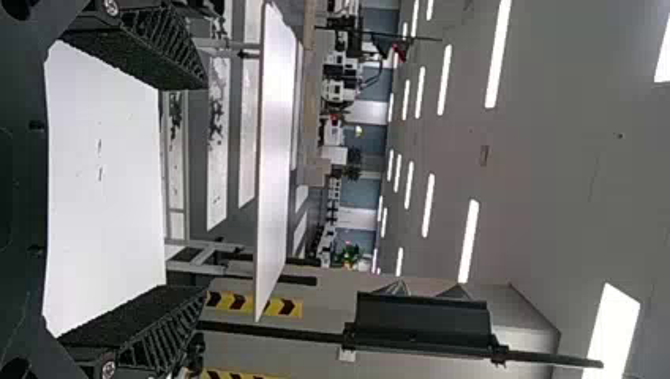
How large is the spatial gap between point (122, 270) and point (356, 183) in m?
11.717

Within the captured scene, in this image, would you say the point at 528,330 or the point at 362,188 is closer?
the point at 528,330

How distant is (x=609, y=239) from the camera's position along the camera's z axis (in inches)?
82.38

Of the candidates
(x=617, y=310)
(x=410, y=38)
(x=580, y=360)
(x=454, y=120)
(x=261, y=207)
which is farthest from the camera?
(x=410, y=38)

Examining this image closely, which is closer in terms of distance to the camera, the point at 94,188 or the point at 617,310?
the point at 94,188

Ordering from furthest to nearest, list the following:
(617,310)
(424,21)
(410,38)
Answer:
(424,21) > (410,38) > (617,310)

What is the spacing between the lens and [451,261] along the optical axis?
199.77 inches

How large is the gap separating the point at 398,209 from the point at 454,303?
26.970ft

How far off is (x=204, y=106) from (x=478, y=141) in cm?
344.1

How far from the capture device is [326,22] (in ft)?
21.787

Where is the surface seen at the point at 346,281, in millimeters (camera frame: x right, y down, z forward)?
(102, 817, 2974)

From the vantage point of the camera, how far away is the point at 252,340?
2628mm

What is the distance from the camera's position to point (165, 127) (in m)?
1.907

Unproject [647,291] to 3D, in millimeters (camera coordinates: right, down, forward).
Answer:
(1650, 549, 1798)

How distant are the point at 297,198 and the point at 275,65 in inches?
237.91

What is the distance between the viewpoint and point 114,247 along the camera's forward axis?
48.0 centimetres

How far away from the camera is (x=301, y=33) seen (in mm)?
5931

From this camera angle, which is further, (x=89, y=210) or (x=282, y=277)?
(x=282, y=277)

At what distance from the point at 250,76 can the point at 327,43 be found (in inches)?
144.44

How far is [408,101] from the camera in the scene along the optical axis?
10.172 meters

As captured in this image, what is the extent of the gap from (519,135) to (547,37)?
896 millimetres

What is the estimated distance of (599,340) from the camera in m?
2.065

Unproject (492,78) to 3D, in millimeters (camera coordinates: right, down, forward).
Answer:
(1871, -1311, 4061)
